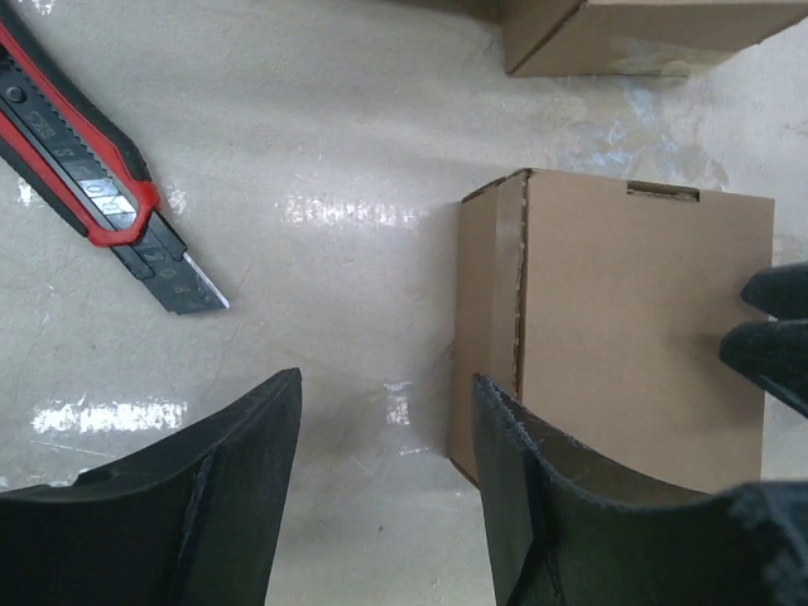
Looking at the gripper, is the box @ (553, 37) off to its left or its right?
right

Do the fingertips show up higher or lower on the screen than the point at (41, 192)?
lower

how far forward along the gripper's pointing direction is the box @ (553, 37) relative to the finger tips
0.111 metres

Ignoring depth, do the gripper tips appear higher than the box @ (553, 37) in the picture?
no

